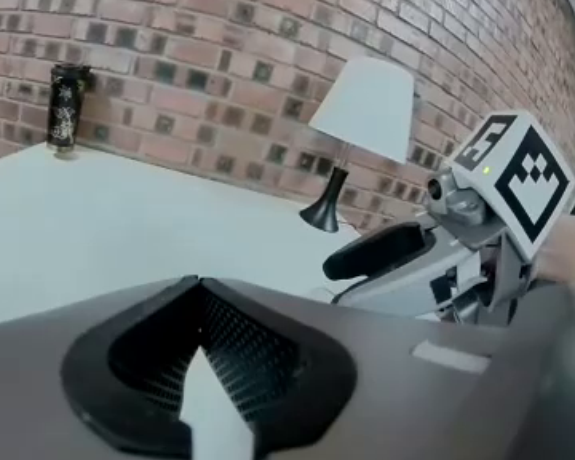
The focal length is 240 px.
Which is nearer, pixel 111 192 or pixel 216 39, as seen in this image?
pixel 111 192

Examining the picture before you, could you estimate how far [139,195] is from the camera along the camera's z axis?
0.375 metres

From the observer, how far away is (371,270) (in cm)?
24.9

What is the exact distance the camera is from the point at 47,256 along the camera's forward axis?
0.597ft

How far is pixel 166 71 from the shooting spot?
41.0cm

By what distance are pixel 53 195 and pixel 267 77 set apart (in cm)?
51.5

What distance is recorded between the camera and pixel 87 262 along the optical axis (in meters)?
0.211

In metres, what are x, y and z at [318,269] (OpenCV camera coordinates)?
(0.053, 0.066, 0.435)

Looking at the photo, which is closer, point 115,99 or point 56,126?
point 56,126

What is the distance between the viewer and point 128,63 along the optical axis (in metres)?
0.367

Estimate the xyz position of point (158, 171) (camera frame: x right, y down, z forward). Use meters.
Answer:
(-0.293, -0.128, 0.492)

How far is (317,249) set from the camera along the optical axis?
0.493 m

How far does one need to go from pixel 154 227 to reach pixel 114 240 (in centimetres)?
7.2

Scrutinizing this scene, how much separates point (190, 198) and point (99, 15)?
1.617 feet

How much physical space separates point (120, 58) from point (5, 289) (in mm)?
524

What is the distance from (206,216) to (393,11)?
28.77 inches

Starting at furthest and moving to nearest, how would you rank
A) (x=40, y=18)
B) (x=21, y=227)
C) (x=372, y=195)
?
1. (x=372, y=195)
2. (x=40, y=18)
3. (x=21, y=227)

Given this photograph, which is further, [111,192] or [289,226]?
[289,226]

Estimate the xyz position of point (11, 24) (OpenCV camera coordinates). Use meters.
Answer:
(-0.641, -0.480, 0.179)

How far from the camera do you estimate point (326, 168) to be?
67.2cm

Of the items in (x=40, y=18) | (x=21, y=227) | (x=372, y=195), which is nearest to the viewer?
(x=21, y=227)

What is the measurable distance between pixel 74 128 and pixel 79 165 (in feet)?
0.327

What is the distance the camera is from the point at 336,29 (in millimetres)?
491
